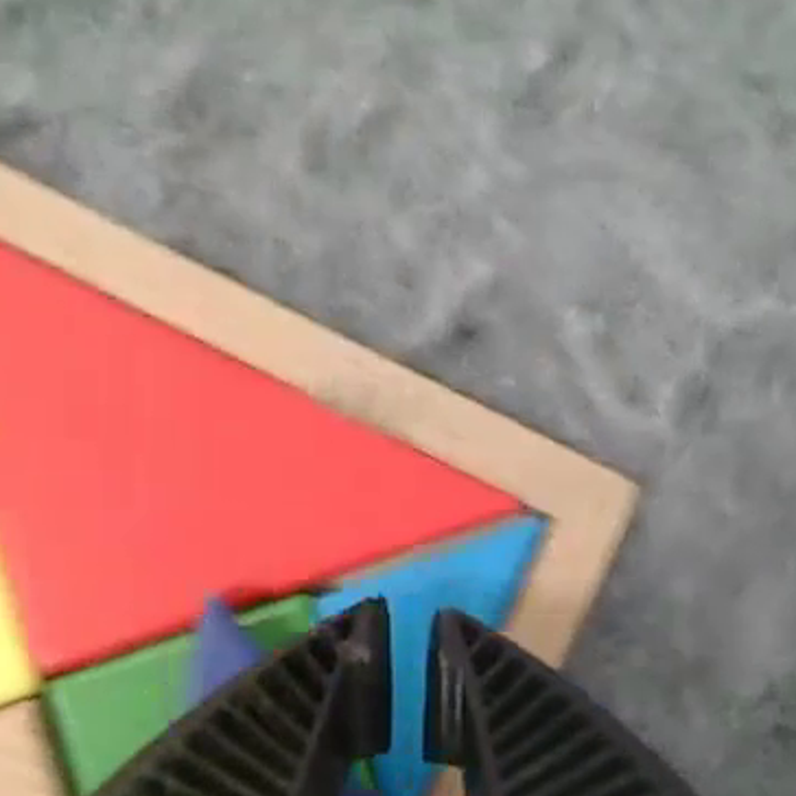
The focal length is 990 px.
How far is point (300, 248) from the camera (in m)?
0.156
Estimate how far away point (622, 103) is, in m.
0.167
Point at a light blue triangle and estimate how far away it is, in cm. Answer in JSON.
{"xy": [475, 574], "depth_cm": 14.4}
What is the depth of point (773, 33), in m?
0.172
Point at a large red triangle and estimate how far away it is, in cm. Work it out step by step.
Position in the image: (158, 475)
Endpoints: (51, 672), (214, 347)
Size in pixels = √((214 - 51)² + (672 - 347)²) = 364 px
Physical size ≈ 4.9 cm
Depth = focal length × physical size / size in pixels = 990 × 4.9 / 364 = 13.3 cm
